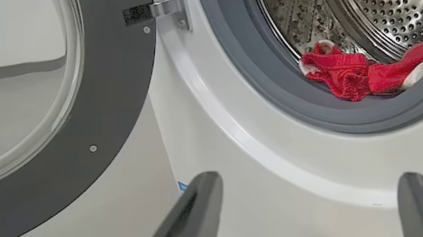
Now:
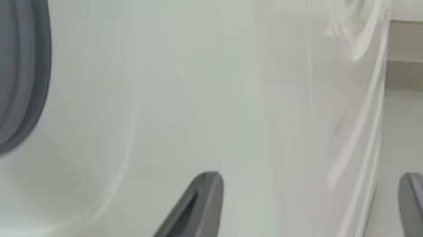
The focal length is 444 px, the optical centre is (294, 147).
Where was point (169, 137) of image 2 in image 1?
out of view
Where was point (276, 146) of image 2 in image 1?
out of view
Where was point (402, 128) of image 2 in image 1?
out of view
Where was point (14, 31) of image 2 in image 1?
out of view
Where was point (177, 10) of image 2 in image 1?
out of view
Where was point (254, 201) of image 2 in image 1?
out of view
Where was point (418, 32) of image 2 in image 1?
out of view
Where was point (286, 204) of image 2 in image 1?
out of view
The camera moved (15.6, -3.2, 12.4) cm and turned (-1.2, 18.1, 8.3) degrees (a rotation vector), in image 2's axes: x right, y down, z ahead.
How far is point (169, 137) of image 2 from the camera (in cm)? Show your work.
Same point in image 1: out of view, so can't triangulate
Depth by eye ~ 22.5 cm
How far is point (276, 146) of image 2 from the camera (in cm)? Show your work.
Same point in image 1: out of view, so can't triangulate
Depth by eye ~ 21.2 cm
